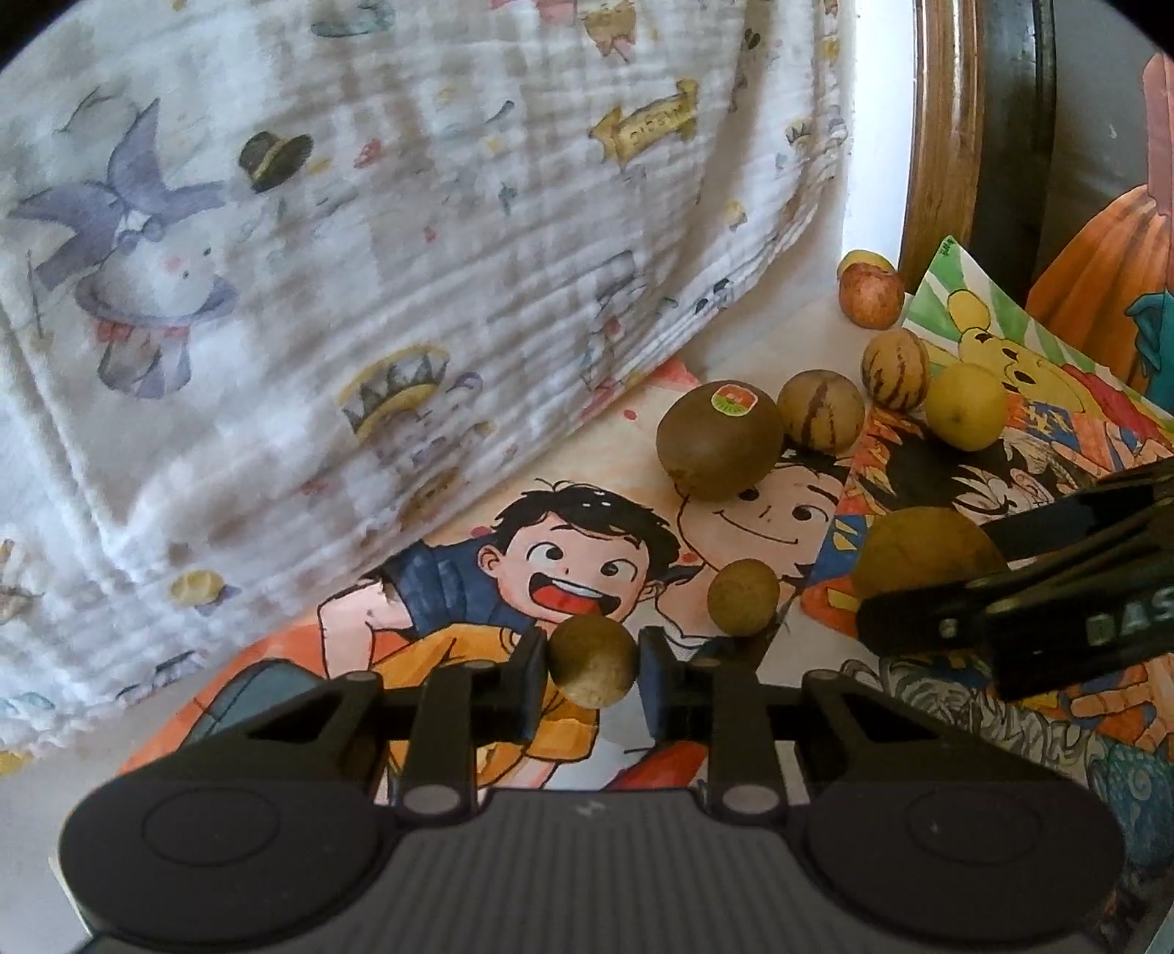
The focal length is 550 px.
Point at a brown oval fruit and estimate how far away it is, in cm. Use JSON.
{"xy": [719, 439], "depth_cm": 22.5}
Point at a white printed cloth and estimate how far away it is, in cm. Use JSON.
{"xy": [323, 263], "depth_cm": 11.2}
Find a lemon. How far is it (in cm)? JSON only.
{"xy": [968, 398], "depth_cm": 25.9}
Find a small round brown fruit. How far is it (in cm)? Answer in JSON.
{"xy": [743, 591], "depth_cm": 18.1}
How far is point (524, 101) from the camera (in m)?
0.129
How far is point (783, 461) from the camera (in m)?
0.276
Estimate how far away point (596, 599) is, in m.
0.207
